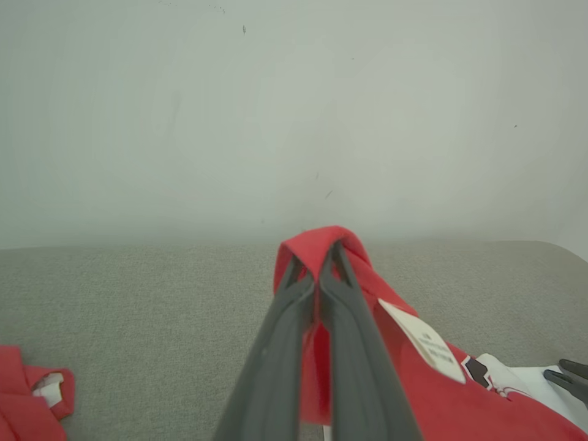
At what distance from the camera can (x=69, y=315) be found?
27.5cm

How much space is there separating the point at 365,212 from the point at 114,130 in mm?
455

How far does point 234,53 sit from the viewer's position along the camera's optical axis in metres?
0.40

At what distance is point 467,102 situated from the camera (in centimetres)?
52.6

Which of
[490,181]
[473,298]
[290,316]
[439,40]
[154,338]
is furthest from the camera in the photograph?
[490,181]

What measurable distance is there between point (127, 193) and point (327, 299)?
48.7 cm

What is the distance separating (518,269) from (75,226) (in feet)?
2.40

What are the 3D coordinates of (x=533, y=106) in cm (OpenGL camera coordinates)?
(49.1, 23.5, -56.7)

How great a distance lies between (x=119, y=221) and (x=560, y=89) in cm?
88.0

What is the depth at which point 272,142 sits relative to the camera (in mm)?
484

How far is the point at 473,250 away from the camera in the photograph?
51.6 cm

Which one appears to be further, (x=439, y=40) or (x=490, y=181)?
(x=490, y=181)

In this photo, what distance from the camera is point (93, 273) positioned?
32.5 centimetres

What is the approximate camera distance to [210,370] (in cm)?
24.9

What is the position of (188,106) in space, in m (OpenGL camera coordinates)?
(-0.150, 0.161, -0.426)

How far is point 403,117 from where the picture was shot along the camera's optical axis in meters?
0.51

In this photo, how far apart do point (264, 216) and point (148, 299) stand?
0.29 meters

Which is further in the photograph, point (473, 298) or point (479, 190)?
point (479, 190)

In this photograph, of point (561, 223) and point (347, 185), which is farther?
point (561, 223)

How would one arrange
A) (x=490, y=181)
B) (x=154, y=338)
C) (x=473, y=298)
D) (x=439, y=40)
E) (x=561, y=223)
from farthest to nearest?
(x=561, y=223) → (x=490, y=181) → (x=439, y=40) → (x=473, y=298) → (x=154, y=338)

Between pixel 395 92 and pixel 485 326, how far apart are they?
0.37m

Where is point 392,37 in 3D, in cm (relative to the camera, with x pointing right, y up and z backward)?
(14.9, 27.9, -43.4)

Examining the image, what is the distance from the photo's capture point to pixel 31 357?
0.24m
